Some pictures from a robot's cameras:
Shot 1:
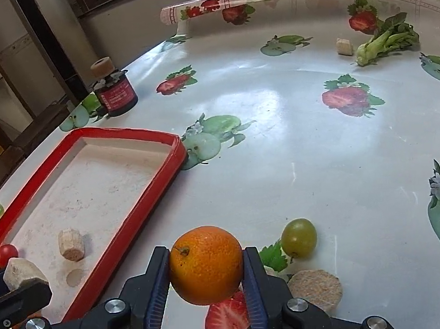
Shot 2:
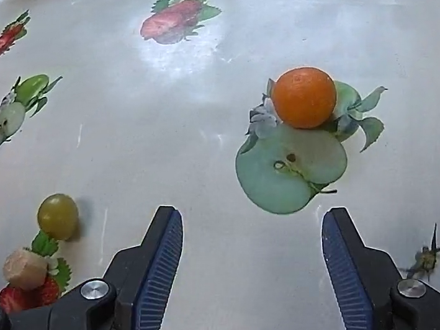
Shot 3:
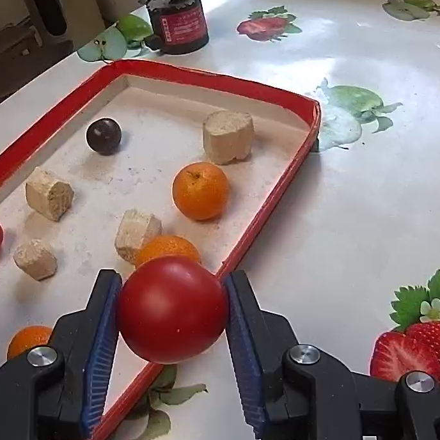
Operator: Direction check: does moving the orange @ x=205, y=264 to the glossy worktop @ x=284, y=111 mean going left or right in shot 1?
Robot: Right
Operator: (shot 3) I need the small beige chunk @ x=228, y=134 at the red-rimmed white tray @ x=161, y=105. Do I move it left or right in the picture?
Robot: Left
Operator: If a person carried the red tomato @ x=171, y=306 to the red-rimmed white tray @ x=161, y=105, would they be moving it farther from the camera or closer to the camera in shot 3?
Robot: Farther
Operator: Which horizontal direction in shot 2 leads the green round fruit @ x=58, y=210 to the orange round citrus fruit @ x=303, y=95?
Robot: Right
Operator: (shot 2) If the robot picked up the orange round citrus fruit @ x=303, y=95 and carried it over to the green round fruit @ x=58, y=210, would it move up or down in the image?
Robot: Down
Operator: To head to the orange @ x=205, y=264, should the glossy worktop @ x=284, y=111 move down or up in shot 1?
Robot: Down
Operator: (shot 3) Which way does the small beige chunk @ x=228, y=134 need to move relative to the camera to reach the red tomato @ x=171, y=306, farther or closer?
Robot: Closer
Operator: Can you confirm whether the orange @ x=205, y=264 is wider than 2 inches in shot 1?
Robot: No
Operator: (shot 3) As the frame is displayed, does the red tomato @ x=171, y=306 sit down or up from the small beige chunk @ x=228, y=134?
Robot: Down
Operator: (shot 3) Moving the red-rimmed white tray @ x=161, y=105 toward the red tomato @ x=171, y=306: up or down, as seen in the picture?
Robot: Down
